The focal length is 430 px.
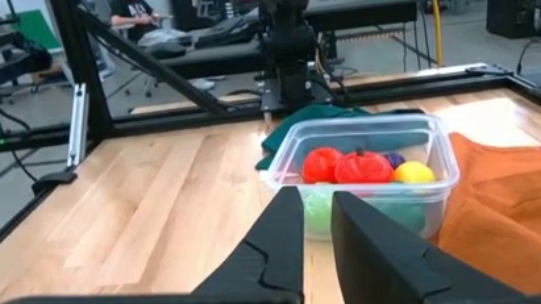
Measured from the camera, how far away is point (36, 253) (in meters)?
0.468

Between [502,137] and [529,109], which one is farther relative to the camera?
[529,109]

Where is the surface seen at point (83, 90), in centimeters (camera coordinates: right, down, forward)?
(-32.2, -10.7, 73.6)

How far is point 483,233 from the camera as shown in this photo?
299mm

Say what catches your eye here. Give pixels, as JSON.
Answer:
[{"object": "clear tupperware", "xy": [363, 179]}]

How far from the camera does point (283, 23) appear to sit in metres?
0.683

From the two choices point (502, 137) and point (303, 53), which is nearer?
point (502, 137)

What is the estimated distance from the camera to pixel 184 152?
2.206 ft

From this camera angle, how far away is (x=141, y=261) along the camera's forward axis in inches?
16.82

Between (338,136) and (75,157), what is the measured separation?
1.426 feet

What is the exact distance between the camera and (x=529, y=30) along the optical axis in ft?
13.577

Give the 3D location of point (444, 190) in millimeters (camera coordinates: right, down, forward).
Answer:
(138, 30, 342)

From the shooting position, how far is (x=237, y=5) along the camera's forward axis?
1.865 feet

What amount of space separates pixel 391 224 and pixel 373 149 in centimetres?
45.4

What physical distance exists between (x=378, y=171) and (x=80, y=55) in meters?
0.555

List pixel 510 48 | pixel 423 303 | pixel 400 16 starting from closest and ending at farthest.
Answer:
pixel 423 303 < pixel 400 16 < pixel 510 48

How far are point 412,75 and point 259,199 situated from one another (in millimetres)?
474

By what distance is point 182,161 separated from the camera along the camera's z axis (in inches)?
25.20
